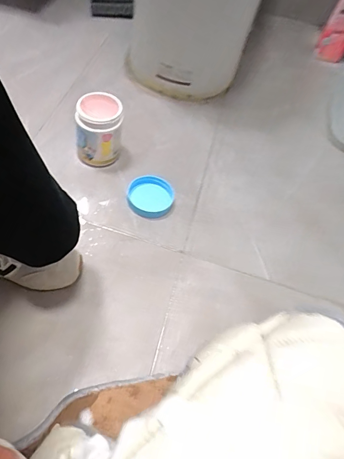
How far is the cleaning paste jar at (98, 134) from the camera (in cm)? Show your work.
Opposite edges: (98, 91), (98, 167)
True size ≈ 15.5 cm
Size in the image = 167 - 91 = 76 px
Focal length ≈ 350 px
Distance from the camera = focal length × true size / size in the image = 350 × 15.5 / 76 = 71.4 cm
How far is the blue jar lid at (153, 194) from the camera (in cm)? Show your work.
Opposite edges: (126, 197), (174, 197)
True size ≈ 9.8 cm
Size in the image = 174 - 126 = 48 px
Distance from the camera = focal length × true size / size in the image = 350 × 9.8 / 48 = 71.5 cm
